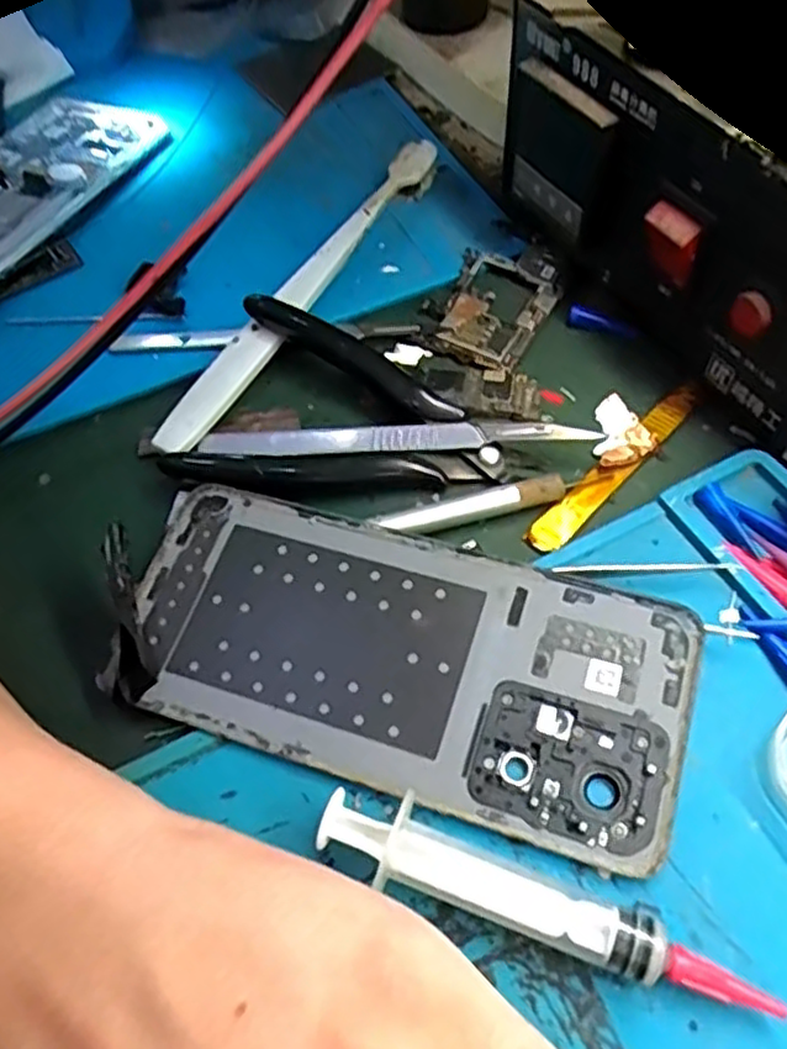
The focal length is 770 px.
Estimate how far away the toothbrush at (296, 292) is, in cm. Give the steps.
Edges: (433, 145), (159, 454)
True size across the view ≈ 15.7 cm
Apparent size = √((433 − 159)² + (454 − 145)²) = 413 px
Distance = focal length × true size ÷ apparent size = 770 × 15.7 ÷ 413 = 29.3 cm
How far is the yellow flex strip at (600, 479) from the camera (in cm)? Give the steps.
Edges: (694, 388), (533, 550)
True size across the view ≈ 7.4 cm
Apparent size = √((694 − 533)² + (550 − 388)²) = 228 px
Distance = focal length × true size ÷ apparent size = 770 × 7.4 ÷ 228 = 25.0 cm
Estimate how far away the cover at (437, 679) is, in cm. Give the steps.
Edges: (115, 596), (684, 751)
True size across the view ≈ 16.2 cm
Apparent size = √((684 − 115)² + (751 − 596)²) = 590 px
Distance = focal length × true size ÷ apparent size = 770 × 16.2 ÷ 590 = 21.1 cm
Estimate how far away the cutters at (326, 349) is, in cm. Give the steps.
Edges: (160, 469), (479, 469)
True size across the view ≈ 10.7 cm
Apparent size = 479 − 160 = 319 px
Distance = focal length × true size ÷ apparent size = 770 × 10.7 ÷ 319 = 25.8 cm
